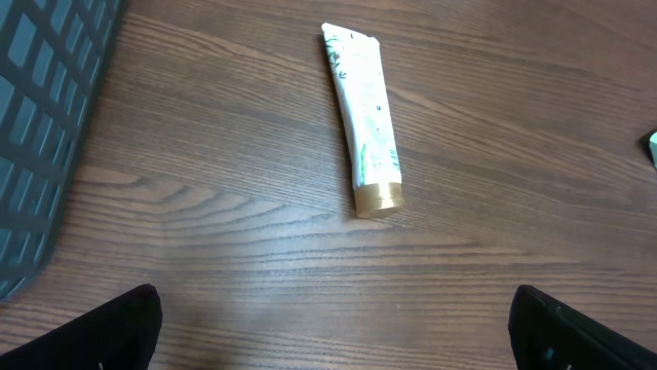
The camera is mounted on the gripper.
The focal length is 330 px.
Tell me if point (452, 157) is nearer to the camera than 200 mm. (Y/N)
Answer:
N
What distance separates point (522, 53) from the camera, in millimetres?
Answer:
~460 mm
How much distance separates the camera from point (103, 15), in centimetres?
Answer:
~27.3 cm
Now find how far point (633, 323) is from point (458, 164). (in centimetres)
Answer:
~30.1 cm
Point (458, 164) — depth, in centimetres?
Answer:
~39.5 cm
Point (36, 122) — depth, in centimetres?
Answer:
~21.0 cm
